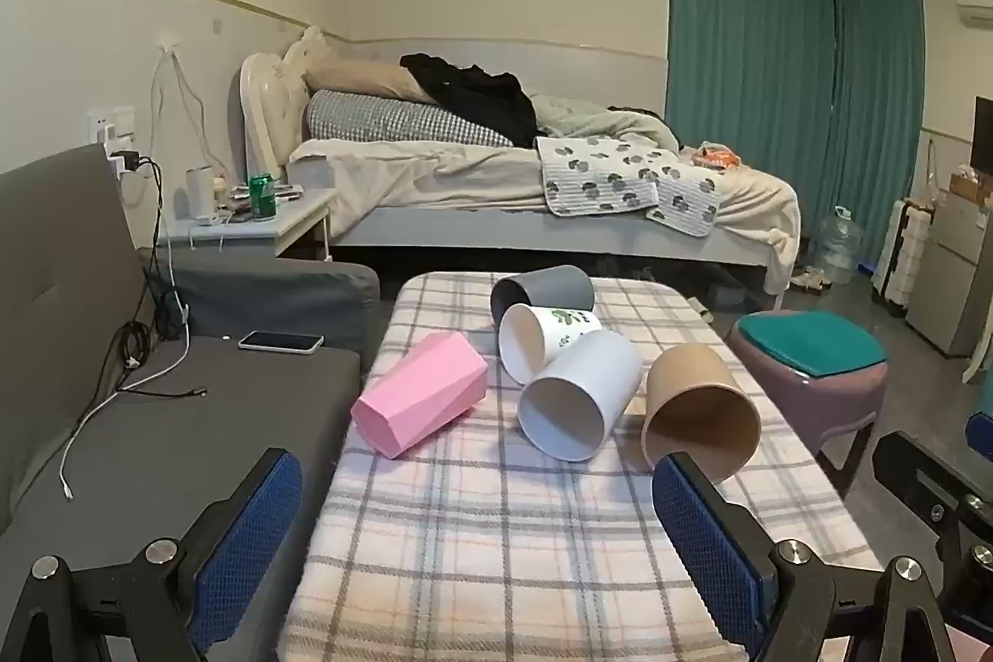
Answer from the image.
For a vector drawn from the grey cup at (547, 290) to the phone in image coordinates, does its horizontal component point right or left? Answer: left
If the phone is pushed straight away from the brown cup at (701, 411), which way does the phone slide in the image, left or right? Answer: left
If a robot asked for the leftmost of the brown cup at (701, 411) and the grey cup at (547, 290) picked the brown cup at (701, 411), did it make a mistake? Answer: yes
Suppose a leash fixed at the camera lets a toy go as far as the phone at most. Could the toy get to the grey cup at (547, 290)? Answer: yes
With fake shallow focus locked on the nearest part of the scene, which of the phone or the pink faceted cup at (422, 393) would look softer? Answer: the phone
